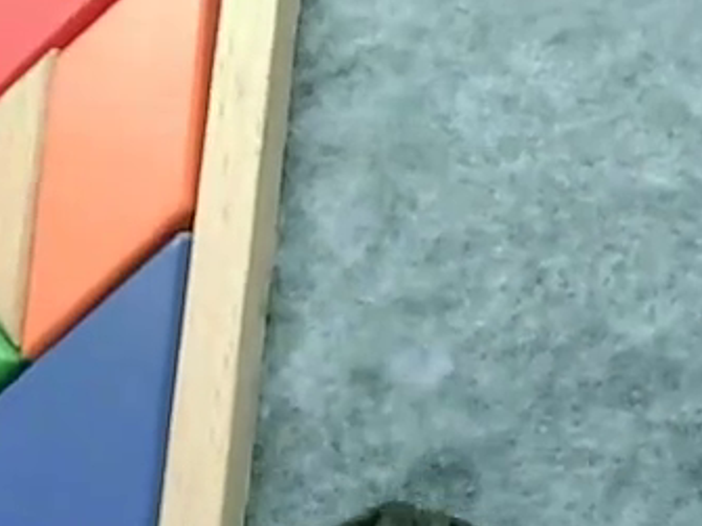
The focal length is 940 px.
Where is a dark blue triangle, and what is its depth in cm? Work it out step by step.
Location: (59, 426)
Endpoints: (21, 374), (157, 523)
Size in the image = sqrt((157 - 21)^2 + (523 - 374)^2) = 202 px
True size: about 3.1 cm
Distance = focal length * true size / size in the image = 940 * 3.1 / 202 = 14.4 cm
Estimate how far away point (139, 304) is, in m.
0.14
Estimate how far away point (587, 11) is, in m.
0.14
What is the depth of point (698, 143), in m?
0.14
